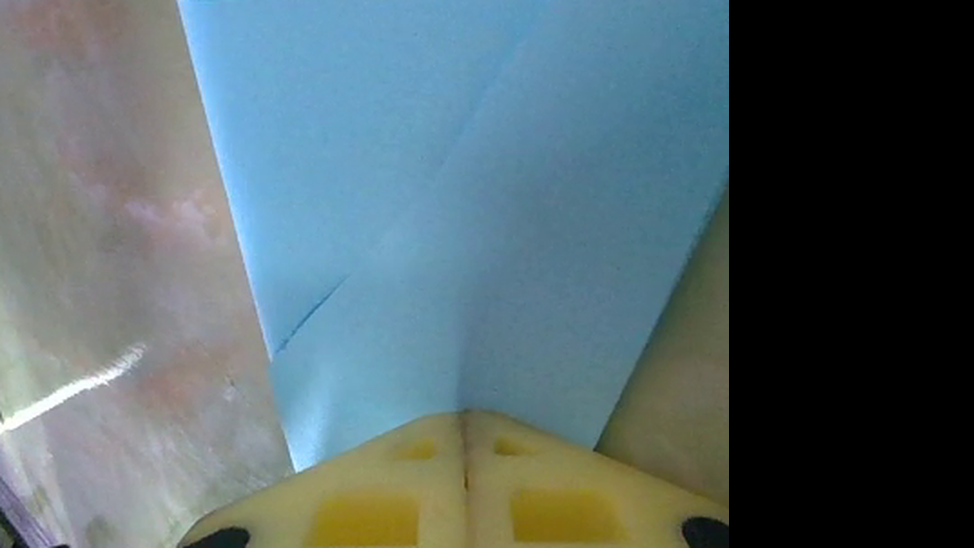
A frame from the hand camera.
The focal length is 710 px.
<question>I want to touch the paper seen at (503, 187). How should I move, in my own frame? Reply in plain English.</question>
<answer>It's 3 millimetres to the right, 40 millimetres up and 4 millimetres back.</answer>
